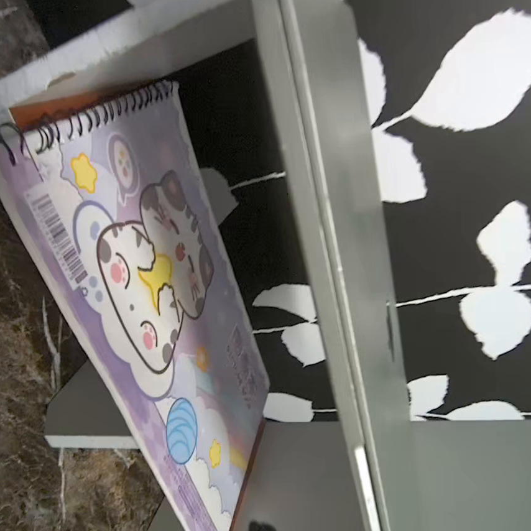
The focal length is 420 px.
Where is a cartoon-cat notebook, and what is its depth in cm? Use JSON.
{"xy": [97, 185], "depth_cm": 22.8}
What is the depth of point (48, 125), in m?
0.200
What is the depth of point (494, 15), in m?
0.327
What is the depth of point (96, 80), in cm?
20.2
